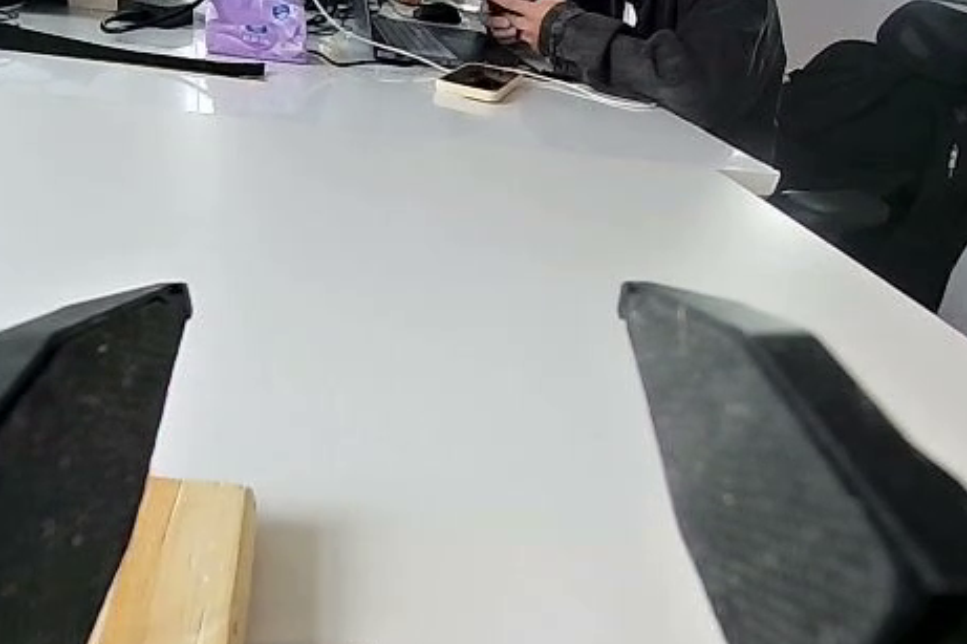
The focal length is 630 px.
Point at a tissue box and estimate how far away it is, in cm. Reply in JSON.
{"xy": [252, 22], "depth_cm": 72.4}
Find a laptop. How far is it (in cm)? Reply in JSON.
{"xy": [452, 47], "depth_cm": 90.5}
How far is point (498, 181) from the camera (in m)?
0.48
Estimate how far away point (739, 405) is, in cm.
6.9
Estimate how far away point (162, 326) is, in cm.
9.3
